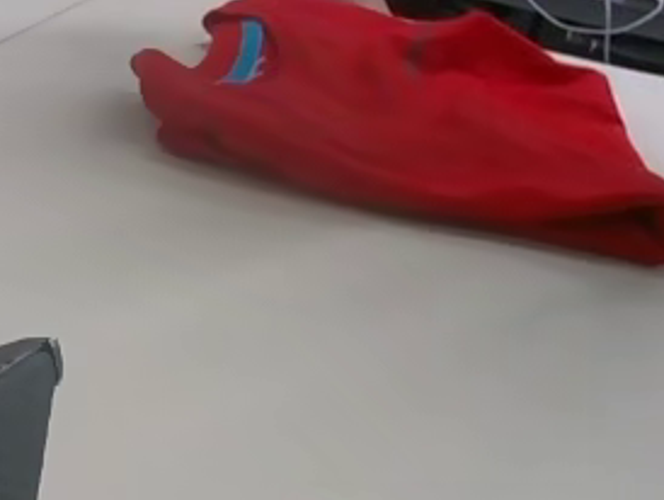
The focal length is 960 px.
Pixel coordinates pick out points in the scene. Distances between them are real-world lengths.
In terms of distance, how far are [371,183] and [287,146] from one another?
35 mm

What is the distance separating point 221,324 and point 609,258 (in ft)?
0.54

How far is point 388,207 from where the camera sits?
359mm

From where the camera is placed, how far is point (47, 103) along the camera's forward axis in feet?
1.29

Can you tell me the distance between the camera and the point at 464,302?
30.4 cm

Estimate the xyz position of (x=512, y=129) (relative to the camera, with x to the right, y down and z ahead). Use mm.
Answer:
(74, -49, 398)

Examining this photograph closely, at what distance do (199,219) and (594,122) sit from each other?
22.5 centimetres

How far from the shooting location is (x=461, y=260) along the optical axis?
1.083 ft

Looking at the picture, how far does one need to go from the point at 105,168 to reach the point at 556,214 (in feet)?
0.54

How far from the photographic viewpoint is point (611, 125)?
463 millimetres

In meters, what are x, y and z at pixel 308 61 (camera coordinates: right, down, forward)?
(-0.011, -0.084, 0.430)

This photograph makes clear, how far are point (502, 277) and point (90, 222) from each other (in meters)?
0.14

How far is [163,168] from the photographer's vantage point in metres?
0.35

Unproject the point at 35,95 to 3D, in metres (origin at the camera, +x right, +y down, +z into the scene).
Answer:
(-0.125, -0.065, 0.397)

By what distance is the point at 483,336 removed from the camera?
0.29m

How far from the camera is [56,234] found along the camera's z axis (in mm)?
292

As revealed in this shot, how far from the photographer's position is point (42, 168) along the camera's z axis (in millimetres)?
333

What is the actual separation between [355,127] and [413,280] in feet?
0.31
